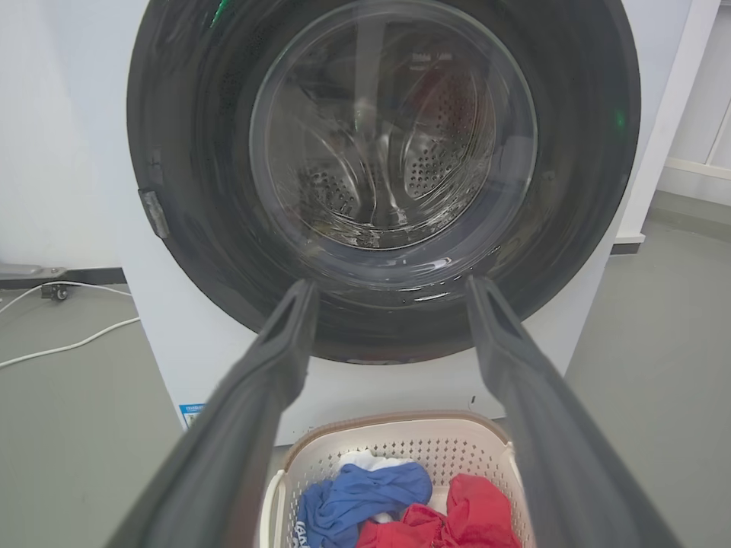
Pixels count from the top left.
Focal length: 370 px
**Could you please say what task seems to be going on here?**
A robot or hand-held gripper seems to be doing laundry at a washing machine.

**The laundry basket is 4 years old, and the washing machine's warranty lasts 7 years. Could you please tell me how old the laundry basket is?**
The laundry basket is 4 years old.

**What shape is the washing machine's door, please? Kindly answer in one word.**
Round

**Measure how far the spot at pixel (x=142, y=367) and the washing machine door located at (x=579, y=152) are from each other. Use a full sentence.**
Between the spot at pixel (x=142, y=367) and the washing machine door located at (x=579, y=152), the distance is 0.89m.

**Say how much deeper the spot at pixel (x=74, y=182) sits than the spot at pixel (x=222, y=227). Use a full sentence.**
The difference in camera distance, the spot at pixel (x=74, y=182) minus the spot at pixel (x=222, y=227), is 0.56m.

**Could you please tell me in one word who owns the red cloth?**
Unknown

